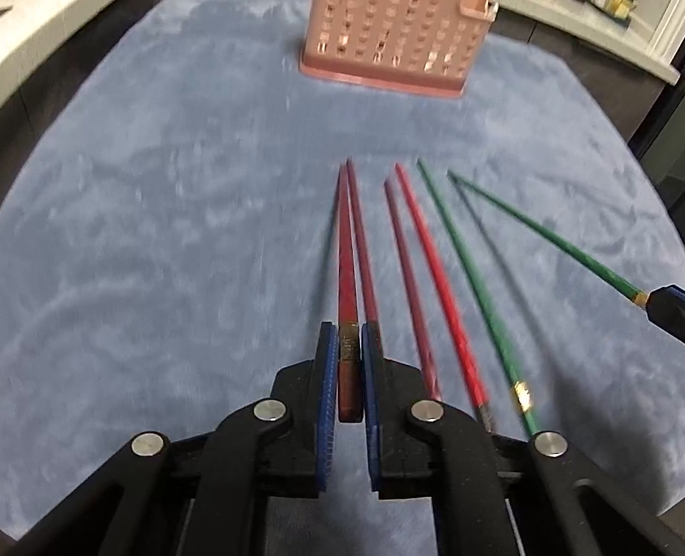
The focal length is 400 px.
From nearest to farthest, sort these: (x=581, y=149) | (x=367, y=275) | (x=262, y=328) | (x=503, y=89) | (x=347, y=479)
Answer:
(x=347, y=479)
(x=262, y=328)
(x=367, y=275)
(x=581, y=149)
(x=503, y=89)

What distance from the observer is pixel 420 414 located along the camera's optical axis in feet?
0.247

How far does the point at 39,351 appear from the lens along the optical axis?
0.190 meters

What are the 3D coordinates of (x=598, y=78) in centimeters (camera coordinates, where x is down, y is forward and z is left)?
(-50.2, 79.2, -67.8)

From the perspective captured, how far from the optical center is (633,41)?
0.740 m

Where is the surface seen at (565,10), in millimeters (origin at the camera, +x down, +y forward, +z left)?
(-608, 672, -528)

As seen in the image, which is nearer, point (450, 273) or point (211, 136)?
point (450, 273)

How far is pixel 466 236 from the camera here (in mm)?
295

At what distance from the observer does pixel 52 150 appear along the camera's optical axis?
0.875 feet

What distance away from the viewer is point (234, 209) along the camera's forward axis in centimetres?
26.9

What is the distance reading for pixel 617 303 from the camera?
0.286 m

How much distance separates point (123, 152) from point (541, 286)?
349 millimetres

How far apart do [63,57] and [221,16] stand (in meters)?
0.215

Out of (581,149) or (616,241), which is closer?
(616,241)

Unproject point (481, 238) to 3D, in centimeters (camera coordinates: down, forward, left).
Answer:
(-2.9, 29.7, -10.8)

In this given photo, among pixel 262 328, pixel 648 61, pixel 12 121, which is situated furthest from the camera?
pixel 648 61

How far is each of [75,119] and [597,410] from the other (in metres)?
0.494

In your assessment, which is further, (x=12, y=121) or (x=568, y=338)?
(x=12, y=121)

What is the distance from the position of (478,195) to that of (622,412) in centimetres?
21.7

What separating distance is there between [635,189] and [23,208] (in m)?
0.637

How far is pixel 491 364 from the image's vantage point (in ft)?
0.795

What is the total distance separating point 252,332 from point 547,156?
13.80 inches

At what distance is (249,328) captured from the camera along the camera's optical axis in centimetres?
22.9
